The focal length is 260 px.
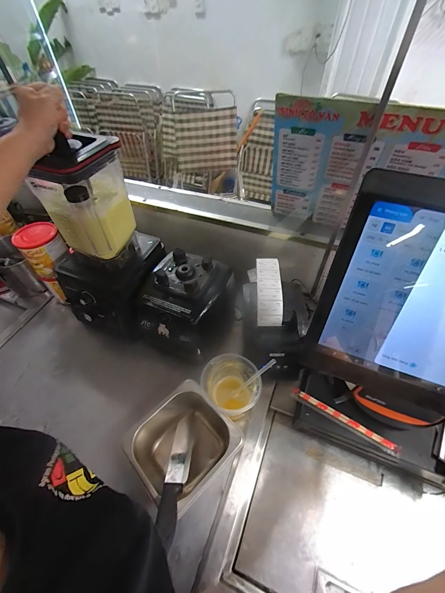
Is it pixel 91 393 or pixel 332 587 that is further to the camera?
pixel 91 393

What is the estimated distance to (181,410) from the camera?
55.6cm

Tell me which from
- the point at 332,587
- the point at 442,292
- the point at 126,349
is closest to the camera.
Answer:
the point at 442,292

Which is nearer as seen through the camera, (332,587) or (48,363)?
(332,587)

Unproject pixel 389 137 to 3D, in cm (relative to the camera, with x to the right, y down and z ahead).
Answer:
(28.5, -27.1, 44.3)

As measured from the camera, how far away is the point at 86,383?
63.1 centimetres

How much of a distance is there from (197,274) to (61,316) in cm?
47.8

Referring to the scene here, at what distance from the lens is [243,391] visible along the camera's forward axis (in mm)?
545

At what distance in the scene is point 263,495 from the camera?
502 millimetres

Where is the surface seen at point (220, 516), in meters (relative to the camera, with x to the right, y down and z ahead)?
(-0.004, 0.394, 0.465)

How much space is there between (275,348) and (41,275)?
630mm

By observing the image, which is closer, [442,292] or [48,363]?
[442,292]

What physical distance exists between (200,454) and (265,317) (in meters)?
0.310

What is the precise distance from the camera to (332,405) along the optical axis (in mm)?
505

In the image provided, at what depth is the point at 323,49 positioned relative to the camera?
65.64 inches

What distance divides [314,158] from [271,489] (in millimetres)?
669

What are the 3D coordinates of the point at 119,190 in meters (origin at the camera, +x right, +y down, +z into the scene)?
(-0.210, -0.217, 0.529)

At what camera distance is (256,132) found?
2211 mm

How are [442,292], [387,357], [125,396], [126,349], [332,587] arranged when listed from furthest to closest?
[126,349] → [125,396] → [332,587] → [387,357] → [442,292]

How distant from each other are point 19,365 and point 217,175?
244.2cm

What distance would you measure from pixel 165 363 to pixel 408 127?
673 millimetres

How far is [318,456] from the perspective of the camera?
541 mm

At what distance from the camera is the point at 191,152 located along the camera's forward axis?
205.3 centimetres
